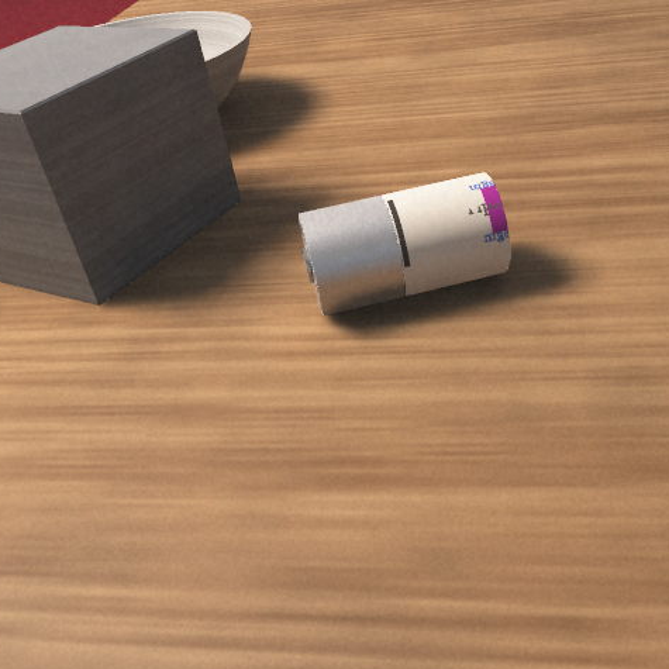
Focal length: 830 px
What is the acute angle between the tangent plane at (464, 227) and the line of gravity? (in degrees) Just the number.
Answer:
31
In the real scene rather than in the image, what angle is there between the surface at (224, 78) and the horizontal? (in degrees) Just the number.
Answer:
58
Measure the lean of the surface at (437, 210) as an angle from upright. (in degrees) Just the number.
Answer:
57
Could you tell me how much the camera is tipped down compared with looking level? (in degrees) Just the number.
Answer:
34
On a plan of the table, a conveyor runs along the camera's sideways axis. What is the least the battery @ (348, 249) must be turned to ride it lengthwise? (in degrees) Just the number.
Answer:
10
